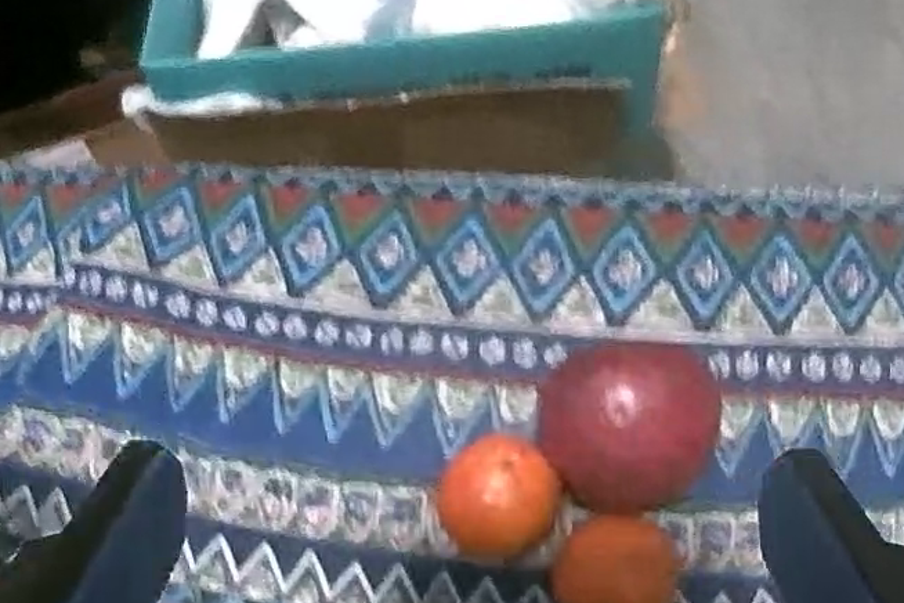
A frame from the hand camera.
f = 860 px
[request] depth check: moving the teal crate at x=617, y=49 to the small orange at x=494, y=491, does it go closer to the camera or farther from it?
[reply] Closer
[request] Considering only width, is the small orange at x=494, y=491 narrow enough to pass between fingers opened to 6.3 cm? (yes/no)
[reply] Yes
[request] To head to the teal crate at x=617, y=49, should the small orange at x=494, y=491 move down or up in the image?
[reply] Up
